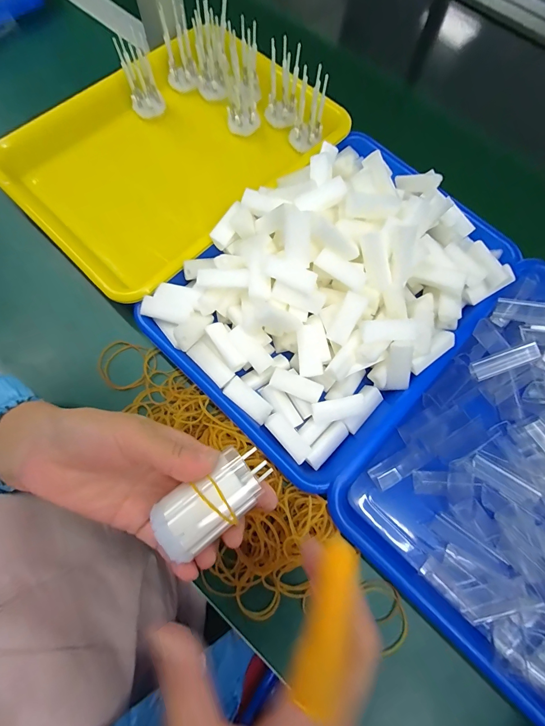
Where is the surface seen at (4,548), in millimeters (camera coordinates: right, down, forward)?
(-163, 113, 205)

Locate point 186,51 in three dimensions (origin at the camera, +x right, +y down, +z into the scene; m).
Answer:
(-0.102, -0.369, 0.399)

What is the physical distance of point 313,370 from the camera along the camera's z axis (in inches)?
11.58

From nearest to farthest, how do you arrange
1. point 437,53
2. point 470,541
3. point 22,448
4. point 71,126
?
point 22,448 < point 470,541 < point 71,126 < point 437,53

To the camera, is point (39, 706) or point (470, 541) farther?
point (470, 541)

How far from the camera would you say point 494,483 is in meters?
0.28

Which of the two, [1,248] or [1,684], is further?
[1,248]

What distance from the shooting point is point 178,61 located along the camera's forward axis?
1.374 feet

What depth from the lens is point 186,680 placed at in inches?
5.92

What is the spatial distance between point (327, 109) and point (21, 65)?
446 mm

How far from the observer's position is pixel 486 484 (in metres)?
0.28

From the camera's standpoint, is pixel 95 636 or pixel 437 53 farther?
pixel 437 53

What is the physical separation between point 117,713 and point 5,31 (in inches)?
29.97

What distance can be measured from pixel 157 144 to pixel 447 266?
0.38 m

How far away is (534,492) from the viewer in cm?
27.3

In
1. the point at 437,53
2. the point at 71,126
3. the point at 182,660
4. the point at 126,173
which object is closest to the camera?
the point at 182,660

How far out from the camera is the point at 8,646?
17.7 centimetres

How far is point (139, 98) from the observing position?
15.43 inches

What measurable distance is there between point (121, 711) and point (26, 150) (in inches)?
20.05

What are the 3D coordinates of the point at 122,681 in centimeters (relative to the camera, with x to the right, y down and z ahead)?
(-9.6, 20.3, 21.5)

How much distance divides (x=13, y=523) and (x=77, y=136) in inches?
16.24

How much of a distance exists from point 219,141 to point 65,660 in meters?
0.52

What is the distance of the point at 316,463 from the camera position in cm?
29.1
